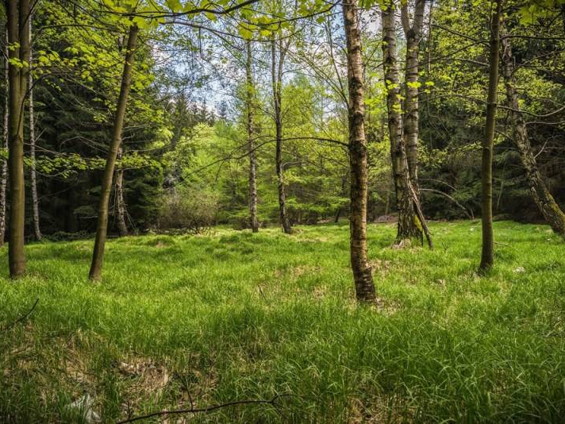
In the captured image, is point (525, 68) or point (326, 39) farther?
point (525, 68)

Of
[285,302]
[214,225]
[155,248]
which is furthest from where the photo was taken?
[214,225]

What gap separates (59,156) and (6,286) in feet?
13.4

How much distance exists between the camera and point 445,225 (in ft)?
63.7

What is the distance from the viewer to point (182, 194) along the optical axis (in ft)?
72.5

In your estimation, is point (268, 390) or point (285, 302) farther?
point (285, 302)

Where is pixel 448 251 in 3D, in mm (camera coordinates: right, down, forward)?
(4049, 957, 7502)

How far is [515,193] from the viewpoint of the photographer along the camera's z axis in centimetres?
1688

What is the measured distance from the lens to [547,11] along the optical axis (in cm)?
250

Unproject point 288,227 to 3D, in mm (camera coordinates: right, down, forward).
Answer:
(299, 839, 16417)

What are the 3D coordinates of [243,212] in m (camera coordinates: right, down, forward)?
(-3.70, 0.02, 27.78)

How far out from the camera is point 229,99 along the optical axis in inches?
604

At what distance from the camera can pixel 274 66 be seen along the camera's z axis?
1620 centimetres

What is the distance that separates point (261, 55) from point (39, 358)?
16.4m

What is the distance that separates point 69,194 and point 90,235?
175 inches

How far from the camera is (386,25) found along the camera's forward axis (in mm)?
7937

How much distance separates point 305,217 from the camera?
34.9 m

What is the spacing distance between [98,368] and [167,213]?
19133 millimetres

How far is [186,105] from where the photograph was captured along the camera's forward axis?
15628mm

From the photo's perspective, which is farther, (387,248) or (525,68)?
(525,68)

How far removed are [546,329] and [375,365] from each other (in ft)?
6.51

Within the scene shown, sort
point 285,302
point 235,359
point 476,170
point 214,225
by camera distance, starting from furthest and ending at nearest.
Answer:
point 214,225
point 476,170
point 285,302
point 235,359

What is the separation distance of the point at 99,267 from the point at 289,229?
11287 mm
